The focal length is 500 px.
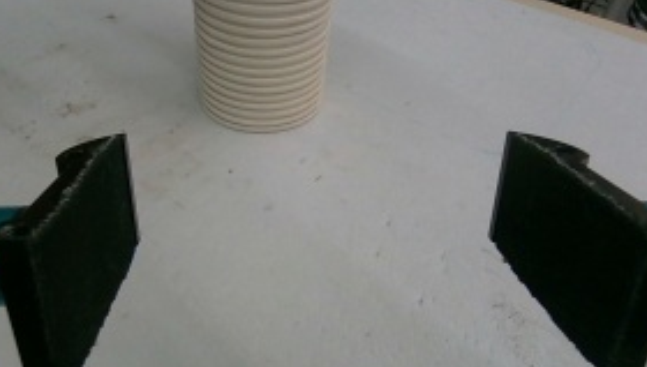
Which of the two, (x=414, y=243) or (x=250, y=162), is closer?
(x=414, y=243)

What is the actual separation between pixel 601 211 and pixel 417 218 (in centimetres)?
15.3

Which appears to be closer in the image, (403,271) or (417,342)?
(417,342)

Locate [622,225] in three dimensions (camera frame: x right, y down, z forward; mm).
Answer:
(44, 6, 79)

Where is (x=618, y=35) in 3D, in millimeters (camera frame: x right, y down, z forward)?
(214, -108, 391)

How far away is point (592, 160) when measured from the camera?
27.9 cm

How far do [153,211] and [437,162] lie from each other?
14.5cm

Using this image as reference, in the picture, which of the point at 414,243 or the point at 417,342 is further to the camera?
the point at 414,243

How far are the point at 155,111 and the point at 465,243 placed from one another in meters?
0.18

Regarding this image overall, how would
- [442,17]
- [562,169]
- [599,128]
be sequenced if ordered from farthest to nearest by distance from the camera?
1. [442,17]
2. [599,128]
3. [562,169]

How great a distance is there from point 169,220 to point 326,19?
125 millimetres

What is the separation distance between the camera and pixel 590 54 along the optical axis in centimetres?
36.8

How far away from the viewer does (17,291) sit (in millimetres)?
69

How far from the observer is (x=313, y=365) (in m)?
0.18

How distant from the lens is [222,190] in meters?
0.24

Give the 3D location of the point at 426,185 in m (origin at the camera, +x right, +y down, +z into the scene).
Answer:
(0.049, 0.001, 0.252)

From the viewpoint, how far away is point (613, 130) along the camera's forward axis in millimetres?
302

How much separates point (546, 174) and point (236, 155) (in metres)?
0.18

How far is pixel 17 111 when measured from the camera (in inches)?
10.53

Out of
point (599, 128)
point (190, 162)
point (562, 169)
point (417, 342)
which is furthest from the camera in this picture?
point (599, 128)

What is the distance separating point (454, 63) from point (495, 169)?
4.16 inches

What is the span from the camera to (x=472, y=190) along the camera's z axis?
0.830 ft

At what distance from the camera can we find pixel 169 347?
0.18m
